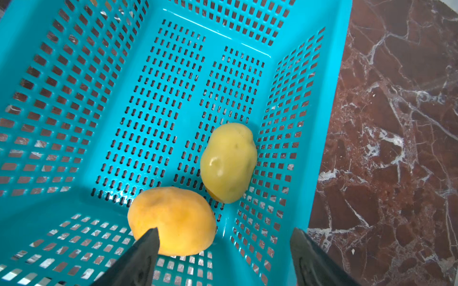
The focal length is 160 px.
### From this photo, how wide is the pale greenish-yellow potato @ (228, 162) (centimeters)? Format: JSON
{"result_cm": 6.3}

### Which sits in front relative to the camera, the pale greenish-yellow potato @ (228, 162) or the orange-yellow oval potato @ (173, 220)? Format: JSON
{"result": "orange-yellow oval potato"}

